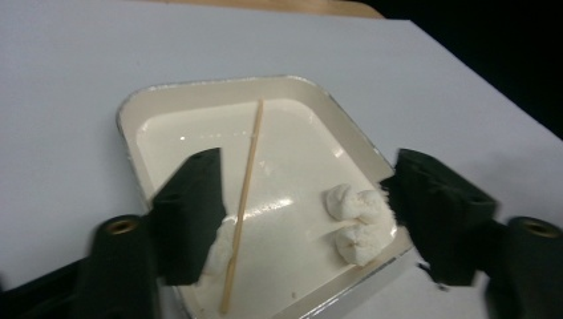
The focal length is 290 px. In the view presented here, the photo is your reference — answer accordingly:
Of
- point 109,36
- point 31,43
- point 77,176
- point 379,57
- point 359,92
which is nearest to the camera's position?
point 77,176

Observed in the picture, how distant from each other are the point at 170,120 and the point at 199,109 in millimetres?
22

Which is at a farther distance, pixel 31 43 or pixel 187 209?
pixel 31 43

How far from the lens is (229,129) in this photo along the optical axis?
194 mm

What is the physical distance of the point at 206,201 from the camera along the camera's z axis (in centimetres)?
8.2

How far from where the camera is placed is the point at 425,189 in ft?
0.253

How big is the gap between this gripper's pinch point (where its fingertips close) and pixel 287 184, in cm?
6.8

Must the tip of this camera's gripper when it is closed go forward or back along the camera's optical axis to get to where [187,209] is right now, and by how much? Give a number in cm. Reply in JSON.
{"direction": "back", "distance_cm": 4.3}

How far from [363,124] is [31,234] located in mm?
228

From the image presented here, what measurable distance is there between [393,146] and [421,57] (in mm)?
219

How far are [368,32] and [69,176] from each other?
37.9cm

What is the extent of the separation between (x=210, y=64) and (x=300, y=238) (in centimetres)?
16.0

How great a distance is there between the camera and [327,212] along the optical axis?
177 mm

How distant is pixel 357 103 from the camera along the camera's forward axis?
0.269 meters

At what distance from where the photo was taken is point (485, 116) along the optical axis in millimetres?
339

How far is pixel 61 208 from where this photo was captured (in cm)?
13.3

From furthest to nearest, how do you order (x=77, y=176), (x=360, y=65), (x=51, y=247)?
(x=360, y=65) > (x=77, y=176) > (x=51, y=247)

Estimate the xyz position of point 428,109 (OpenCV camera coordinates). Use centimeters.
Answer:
(15.5, -5.3, 30.4)

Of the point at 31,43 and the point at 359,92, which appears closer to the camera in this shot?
the point at 31,43

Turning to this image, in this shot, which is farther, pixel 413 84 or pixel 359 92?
pixel 413 84

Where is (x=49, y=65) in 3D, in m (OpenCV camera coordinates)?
(-0.149, -0.060, 0.184)

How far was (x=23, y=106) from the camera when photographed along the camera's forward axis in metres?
0.159

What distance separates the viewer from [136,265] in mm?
56

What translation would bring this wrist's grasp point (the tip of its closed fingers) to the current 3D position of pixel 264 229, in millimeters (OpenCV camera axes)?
(-19, 30, 42)

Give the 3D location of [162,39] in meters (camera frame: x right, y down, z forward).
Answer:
(-0.099, -0.101, 0.239)

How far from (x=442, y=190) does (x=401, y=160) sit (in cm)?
2.0

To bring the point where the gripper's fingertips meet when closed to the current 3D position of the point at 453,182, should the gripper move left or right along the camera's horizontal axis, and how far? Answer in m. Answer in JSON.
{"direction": "right", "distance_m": 0.034}
